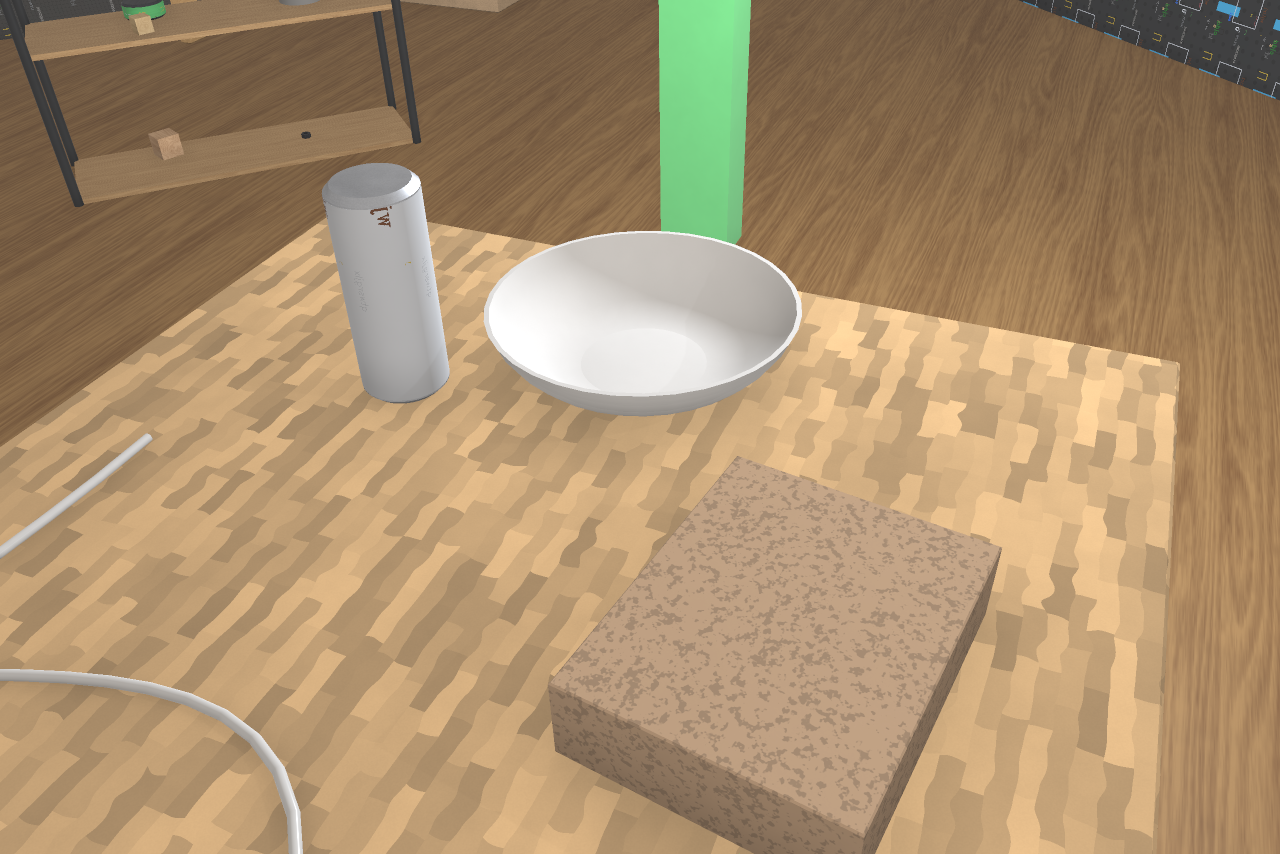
Question: How far does the can near (388, 280) sit from the box near (778, 663), in centimetres?
Answer: As the crow flies, the box near (778, 663) to the can near (388, 280) is 30.9 cm.

Question: How far does the bowl near (642, 321) sit from the spot at pixel (537, 320), in centimetres?
Answer: As the crow flies, the spot at pixel (537, 320) to the bowl near (642, 321) is 7.1 cm.

Question: How far does the spot at pixel (711, 220) sit from the spot at pixel (697, 446), in centimetres?
Answer: As the crow flies, the spot at pixel (697, 446) to the spot at pixel (711, 220) is 149.9 cm.

Question: How far does the spot at pixel (799, 601) sit from the spot at pixel (520, 307), in centimetres?
Answer: As the crow flies, the spot at pixel (520, 307) to the spot at pixel (799, 601) is 30.6 cm.

Question: How far does the spot at pixel (292, 417) sit from the spot at pixel (573, 287), in centimetres?
Answer: As the crow flies, the spot at pixel (573, 287) to the spot at pixel (292, 417) is 19.7 cm.

